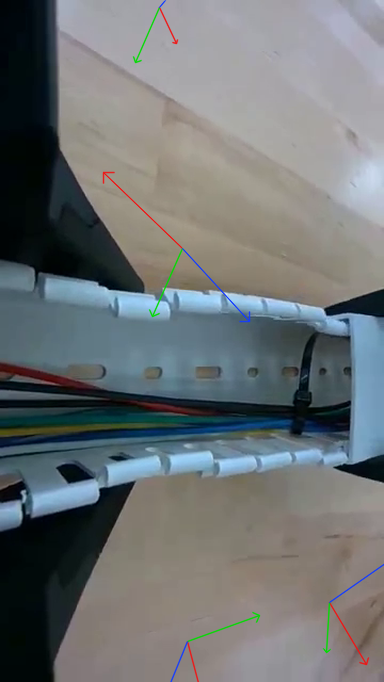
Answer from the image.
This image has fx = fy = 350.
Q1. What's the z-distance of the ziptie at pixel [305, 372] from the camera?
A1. 15.0 centimeters

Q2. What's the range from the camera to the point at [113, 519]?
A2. 8.2 centimeters

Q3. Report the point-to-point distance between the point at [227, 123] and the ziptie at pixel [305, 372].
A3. 11.8 centimeters

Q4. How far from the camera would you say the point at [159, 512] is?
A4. 13.4 centimeters

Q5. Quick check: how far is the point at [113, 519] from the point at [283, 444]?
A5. 6.0 centimeters

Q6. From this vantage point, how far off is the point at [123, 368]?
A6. 11.9 centimeters

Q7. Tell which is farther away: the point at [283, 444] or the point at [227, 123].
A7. the point at [227, 123]

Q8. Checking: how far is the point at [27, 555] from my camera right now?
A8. 6.1 centimeters

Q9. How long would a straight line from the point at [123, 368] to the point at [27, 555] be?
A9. 6.6 centimeters

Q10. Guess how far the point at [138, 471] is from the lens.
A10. 8.3 centimeters

